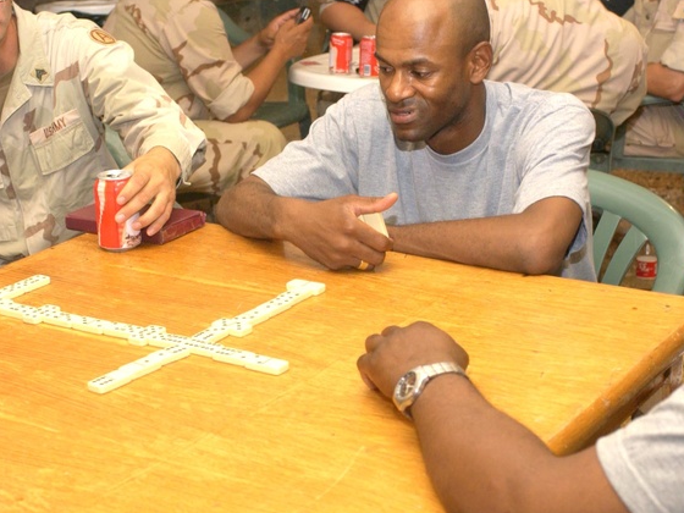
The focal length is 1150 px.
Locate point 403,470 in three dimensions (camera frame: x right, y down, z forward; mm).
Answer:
(82, 287, 1544)

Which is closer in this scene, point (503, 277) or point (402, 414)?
point (402, 414)

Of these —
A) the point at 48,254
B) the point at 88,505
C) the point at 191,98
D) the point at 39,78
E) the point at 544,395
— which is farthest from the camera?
the point at 191,98

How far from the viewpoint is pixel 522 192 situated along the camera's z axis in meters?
2.52

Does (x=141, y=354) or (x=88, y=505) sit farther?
(x=141, y=354)

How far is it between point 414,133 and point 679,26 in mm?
3059

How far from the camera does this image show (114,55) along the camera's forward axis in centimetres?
330

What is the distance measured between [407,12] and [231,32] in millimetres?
3385

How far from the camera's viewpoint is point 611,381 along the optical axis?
180 cm

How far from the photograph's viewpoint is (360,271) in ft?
7.73

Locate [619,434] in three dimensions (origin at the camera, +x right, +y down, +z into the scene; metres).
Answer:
(0.32, 0.21, 1.34)

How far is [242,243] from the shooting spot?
2.58 m

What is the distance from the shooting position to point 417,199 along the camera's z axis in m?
2.82

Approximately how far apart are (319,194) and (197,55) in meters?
2.37

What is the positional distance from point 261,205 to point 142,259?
29 centimetres

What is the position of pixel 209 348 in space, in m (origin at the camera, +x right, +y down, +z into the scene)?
(-0.23, 0.16, 1.95)

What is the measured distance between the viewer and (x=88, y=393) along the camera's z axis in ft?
5.92

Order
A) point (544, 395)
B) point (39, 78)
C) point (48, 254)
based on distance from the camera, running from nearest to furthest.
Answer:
point (544, 395) < point (48, 254) < point (39, 78)

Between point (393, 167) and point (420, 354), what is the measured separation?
46.5 inches

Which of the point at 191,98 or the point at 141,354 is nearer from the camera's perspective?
the point at 141,354

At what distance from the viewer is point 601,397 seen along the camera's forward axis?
1751 mm

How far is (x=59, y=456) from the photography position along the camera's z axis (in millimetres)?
1601

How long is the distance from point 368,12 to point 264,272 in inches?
170
